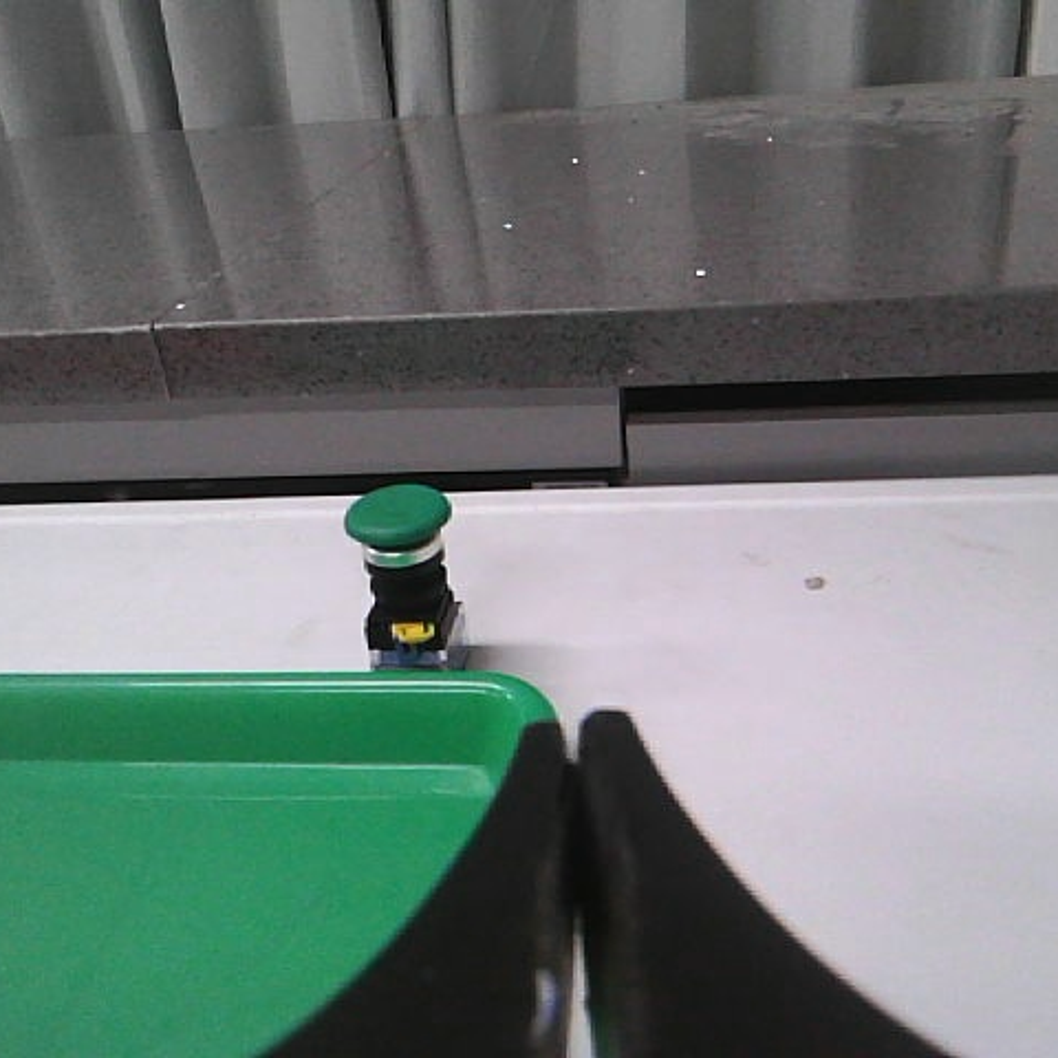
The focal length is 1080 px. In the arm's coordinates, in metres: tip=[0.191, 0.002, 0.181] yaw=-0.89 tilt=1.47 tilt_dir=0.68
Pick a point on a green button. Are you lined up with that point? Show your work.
Green button: pixel (400, 516)
Where the gripper would land, going straight down: below the picture
Offset right in the picture ≈ -0.069 m
Offset up in the picture ≈ 0.252 m
Picture right, in the arm's axes = (cos(yaw), sin(yaw)) = (cos(-0.89), sin(-0.89)) = (0.629, -0.777)
Picture up, in the arm's axes = (-sin(yaw), cos(yaw)) = (0.777, 0.629)
Move = offset right × picture right + offset up × picture up = -0.069 × (0.629, -0.777) + 0.252 × (0.777, 0.629) = (0.152, 0.212) m
Target = tip + move = (0.191, 0.002) + (0.152, 0.212) = (0.343, 0.214) m
Length of the move = √(0.152² + 0.212²) = 0.261 m
Lined up (within 0.02 m)? 0.261 ≥ 0.02, so no
